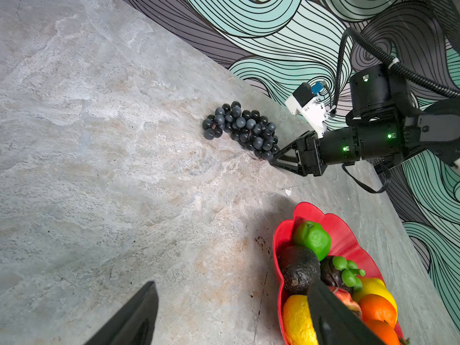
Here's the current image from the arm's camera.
Before grasping the red scalloped fruit bowl located at column 345, row 247, does the gripper need to go left? Yes or no? -> no
Estimate the distance between the camera and the avocado located at column 297, row 259. Answer in millimeters. -> 237 mm
Before grasping the avocado located at column 297, row 259, should you move the gripper right? Yes or no? -> yes
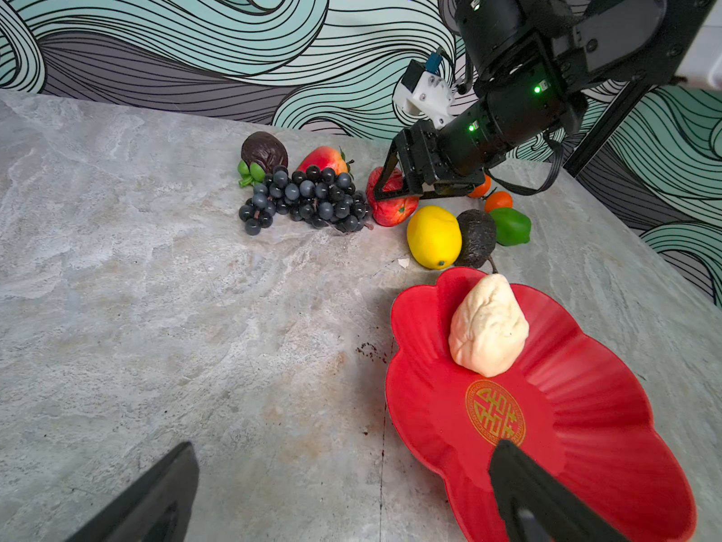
Before grasping the dark avocado located at column 478, row 226, does the gripper need to go left? Yes or no? -> no
Estimate the distance between the camera and the dark avocado located at column 478, row 226. Answer in millimeters. -> 390 mm
Before grasping the red scalloped fruit bowl located at column 568, row 405, should you move the gripper right? Yes or no? -> yes
